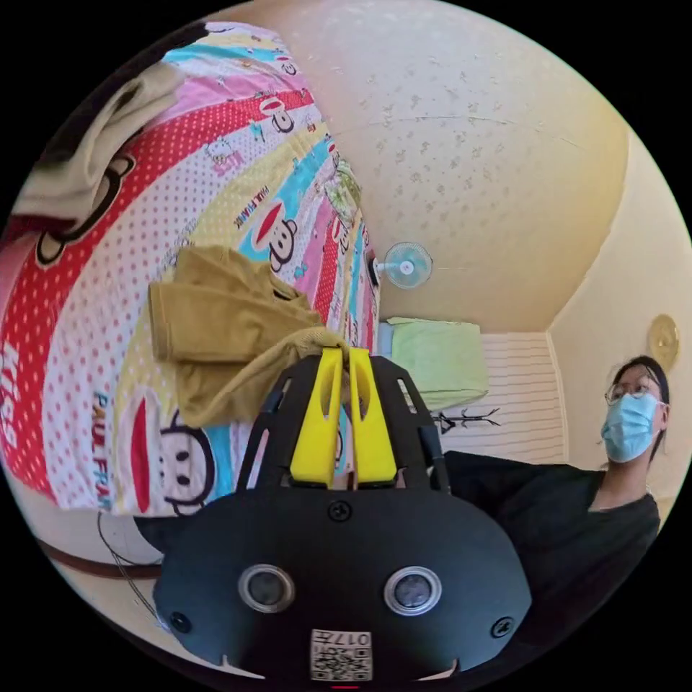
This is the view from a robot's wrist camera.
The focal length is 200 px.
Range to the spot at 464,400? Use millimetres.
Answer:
2289
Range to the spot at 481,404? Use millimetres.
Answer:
2293
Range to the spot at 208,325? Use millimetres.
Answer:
305
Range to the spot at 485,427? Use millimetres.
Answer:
2200
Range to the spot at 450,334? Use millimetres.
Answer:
2423
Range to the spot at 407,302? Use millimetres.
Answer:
2295
